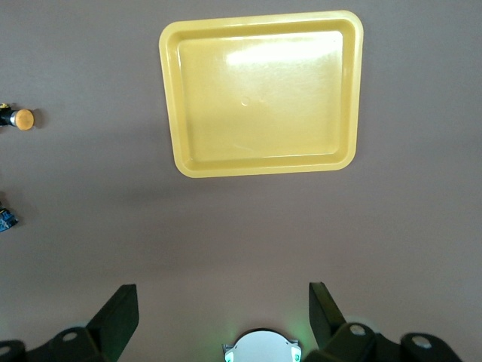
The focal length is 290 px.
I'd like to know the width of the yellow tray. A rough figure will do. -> 33 centimeters
